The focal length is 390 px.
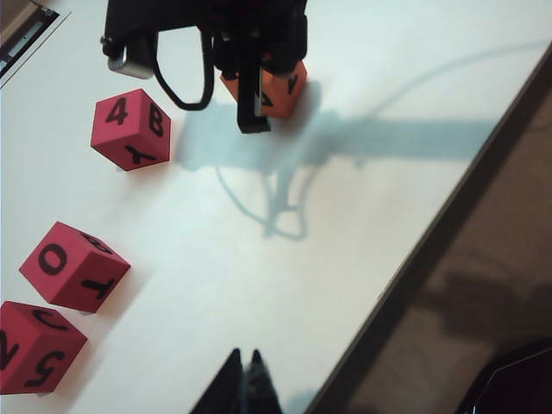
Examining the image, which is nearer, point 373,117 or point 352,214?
point 352,214

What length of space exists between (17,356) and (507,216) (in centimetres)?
104.6

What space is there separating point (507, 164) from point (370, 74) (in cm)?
86.7

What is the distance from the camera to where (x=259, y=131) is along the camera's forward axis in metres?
0.221

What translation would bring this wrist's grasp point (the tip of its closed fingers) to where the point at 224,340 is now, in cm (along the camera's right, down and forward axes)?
(-3.6, 6.4, 20.7)

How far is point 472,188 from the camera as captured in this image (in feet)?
3.454

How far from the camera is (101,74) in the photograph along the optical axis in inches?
18.39

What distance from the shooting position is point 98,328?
33.8 cm

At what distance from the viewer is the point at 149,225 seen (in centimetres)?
36.4

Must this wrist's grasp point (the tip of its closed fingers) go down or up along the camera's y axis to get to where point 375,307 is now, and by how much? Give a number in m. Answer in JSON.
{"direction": "down", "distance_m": 0.033}

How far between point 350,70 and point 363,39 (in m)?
0.036

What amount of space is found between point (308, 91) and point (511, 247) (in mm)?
828

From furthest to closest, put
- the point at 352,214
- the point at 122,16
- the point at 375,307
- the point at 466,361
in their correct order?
the point at 466,361
the point at 352,214
the point at 375,307
the point at 122,16

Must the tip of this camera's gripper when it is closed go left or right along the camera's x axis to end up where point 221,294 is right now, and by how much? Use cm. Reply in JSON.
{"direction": "left", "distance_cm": 4.1}

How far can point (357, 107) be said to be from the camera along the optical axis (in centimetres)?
34.6

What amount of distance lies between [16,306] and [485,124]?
1.301ft

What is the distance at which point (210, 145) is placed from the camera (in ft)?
1.244

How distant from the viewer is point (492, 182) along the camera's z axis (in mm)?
1043

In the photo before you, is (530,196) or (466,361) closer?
(466,361)

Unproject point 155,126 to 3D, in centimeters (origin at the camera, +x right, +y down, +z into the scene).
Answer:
(-12.2, -7.8, 37.4)

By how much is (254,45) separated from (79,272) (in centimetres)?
22.2

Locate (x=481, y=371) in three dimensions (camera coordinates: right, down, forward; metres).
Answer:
(0.445, 0.366, 0.883)

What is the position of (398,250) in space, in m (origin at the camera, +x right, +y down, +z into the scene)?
(0.085, 0.031, 0.289)

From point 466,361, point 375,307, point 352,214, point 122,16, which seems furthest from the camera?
point 466,361

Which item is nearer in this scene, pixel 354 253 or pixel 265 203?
pixel 354 253

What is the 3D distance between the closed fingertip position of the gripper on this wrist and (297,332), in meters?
0.201

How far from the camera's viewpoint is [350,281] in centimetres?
29.0
